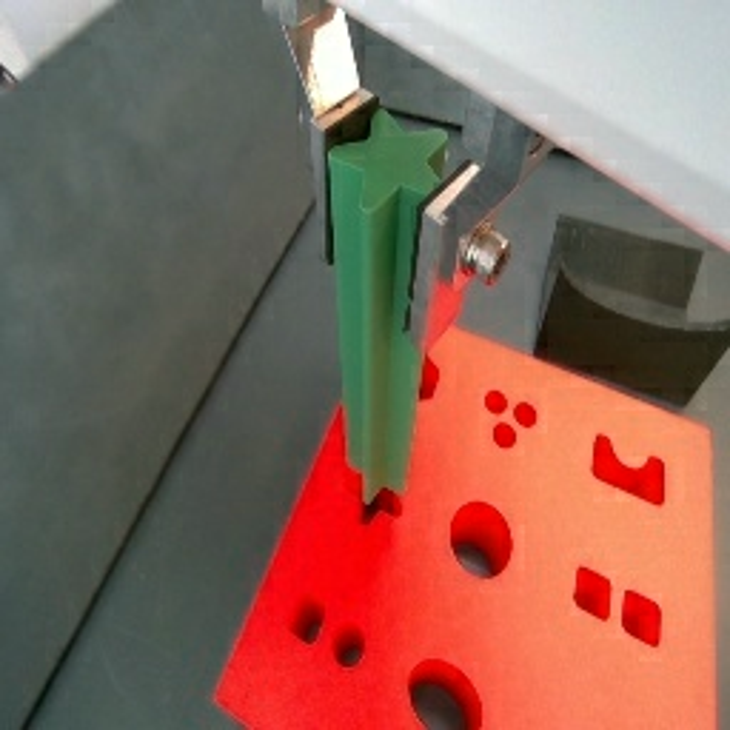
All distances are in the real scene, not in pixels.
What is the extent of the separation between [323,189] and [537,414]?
21.9 centimetres

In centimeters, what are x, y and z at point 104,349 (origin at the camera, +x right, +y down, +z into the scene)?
(-18.4, -1.0, 32.3)

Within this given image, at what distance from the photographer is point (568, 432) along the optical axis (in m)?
0.290

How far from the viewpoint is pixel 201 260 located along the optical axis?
38.6 cm

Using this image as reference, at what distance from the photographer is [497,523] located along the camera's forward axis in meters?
0.272

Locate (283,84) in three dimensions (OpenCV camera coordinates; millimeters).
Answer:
(-77, -226, 471)

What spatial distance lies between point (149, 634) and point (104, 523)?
0.218 feet

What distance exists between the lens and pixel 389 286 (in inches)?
5.37

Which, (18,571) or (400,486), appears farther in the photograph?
(18,571)

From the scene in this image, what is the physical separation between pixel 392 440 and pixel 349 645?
4.67 inches

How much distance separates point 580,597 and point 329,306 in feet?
0.886

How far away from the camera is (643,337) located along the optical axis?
1.081ft

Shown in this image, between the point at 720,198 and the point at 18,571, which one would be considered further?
the point at 18,571

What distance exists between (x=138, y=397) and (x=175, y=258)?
3.66 inches

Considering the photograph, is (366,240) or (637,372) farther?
(637,372)

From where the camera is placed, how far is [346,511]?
0.894 ft

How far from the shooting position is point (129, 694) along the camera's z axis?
0.277 m

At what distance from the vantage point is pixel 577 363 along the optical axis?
370 mm

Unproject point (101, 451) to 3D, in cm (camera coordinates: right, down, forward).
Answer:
(-18.0, 4.4, 31.3)

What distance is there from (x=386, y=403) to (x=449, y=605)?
11.8cm

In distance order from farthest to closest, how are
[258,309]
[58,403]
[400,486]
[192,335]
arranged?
1. [258,309]
2. [192,335]
3. [58,403]
4. [400,486]

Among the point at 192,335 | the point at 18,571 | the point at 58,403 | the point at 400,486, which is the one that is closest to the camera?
the point at 400,486

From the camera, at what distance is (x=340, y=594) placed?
25.0cm
